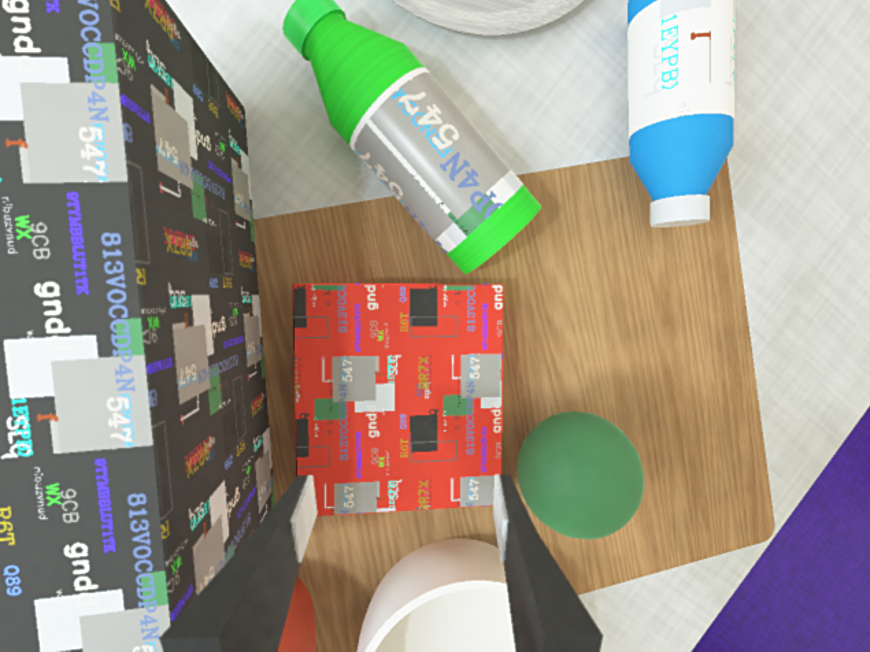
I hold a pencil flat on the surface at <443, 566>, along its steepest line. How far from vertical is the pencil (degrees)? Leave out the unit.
3
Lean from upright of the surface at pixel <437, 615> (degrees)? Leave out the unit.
90
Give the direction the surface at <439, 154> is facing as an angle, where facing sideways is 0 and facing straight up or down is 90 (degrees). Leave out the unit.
83
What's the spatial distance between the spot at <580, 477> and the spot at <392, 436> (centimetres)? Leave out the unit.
9.8
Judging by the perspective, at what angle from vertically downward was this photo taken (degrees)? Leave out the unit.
8
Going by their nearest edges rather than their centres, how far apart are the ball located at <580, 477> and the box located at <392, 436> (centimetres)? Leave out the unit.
0.9
